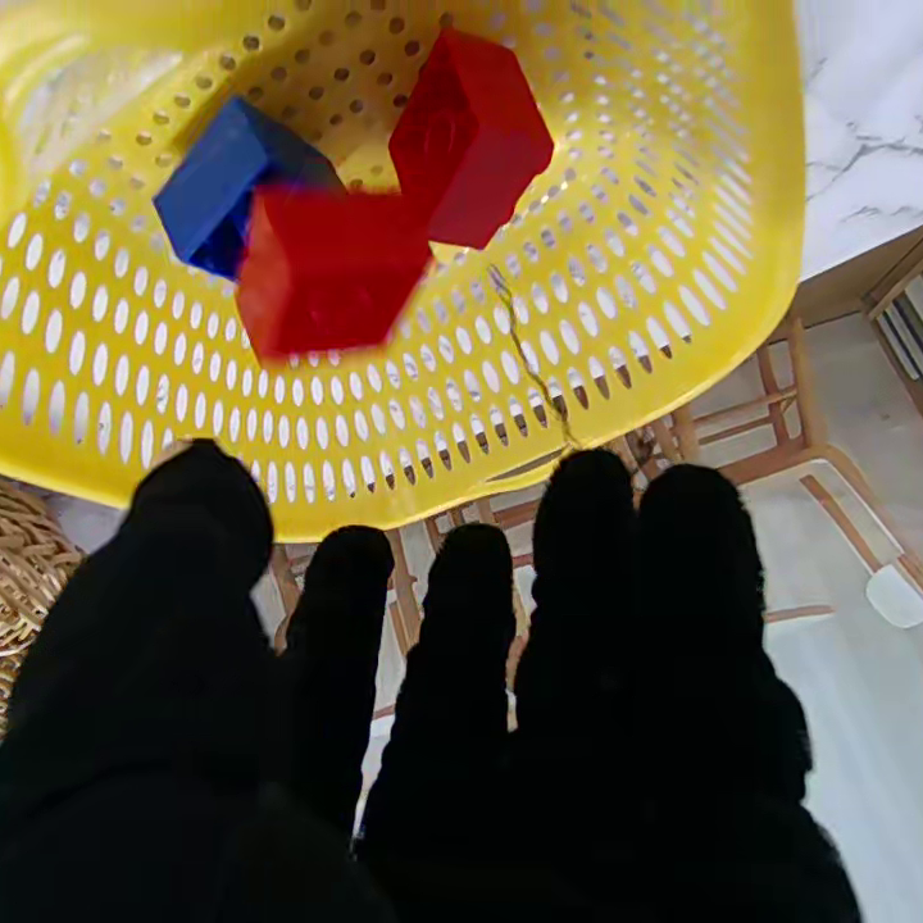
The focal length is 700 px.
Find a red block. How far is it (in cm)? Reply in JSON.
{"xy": [471, 145], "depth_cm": 14.3}
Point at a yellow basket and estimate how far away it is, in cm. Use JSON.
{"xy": [66, 354], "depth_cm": 16.3}
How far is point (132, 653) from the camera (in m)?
0.07
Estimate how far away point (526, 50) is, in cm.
16.0
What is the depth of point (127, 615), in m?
0.07
